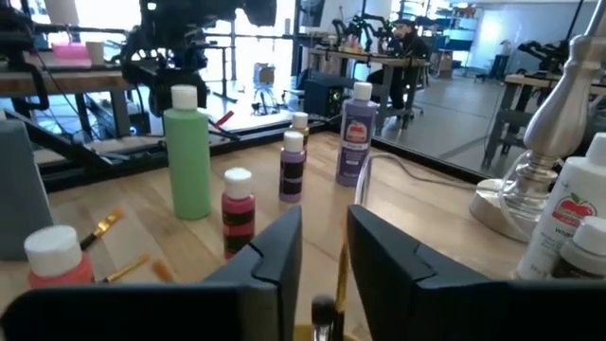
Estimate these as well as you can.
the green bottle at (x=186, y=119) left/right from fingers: 5.5 inches to the left.
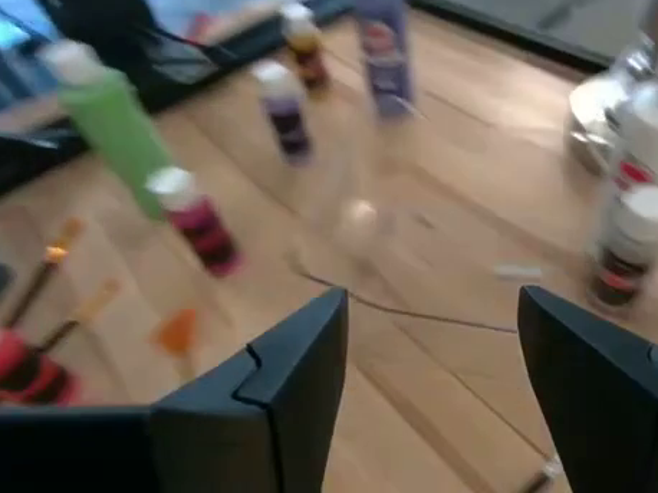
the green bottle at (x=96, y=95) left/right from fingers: 9.6 inches to the left.
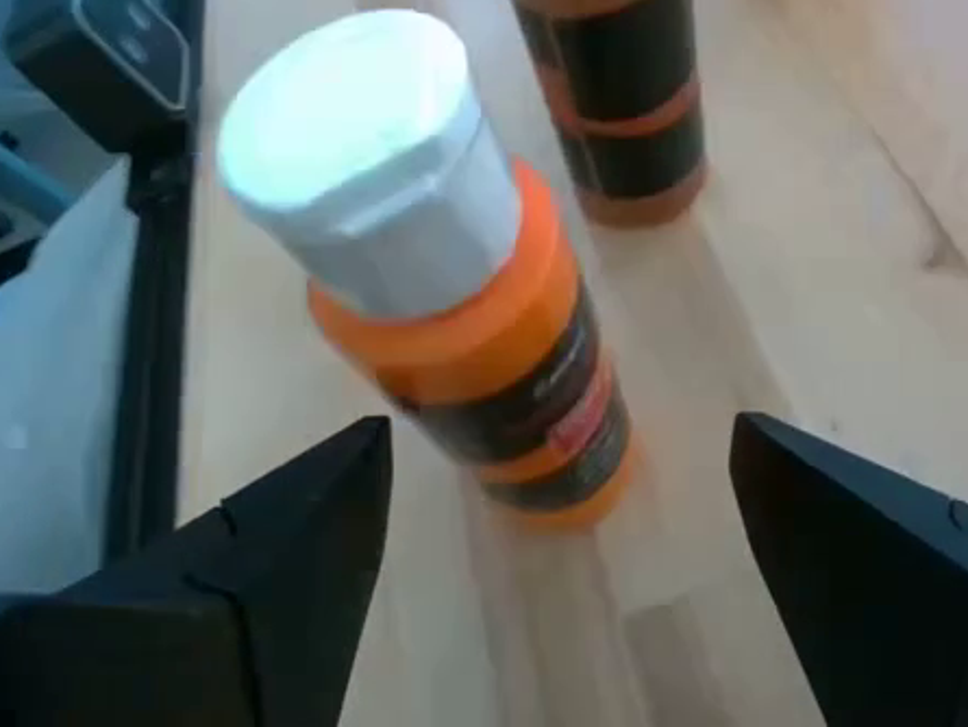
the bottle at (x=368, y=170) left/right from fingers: 0.9 inches to the left.
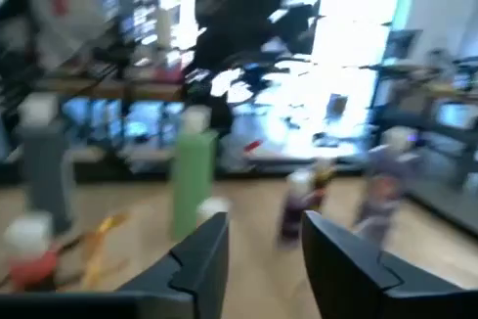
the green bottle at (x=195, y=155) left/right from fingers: 2.6 inches to the left.
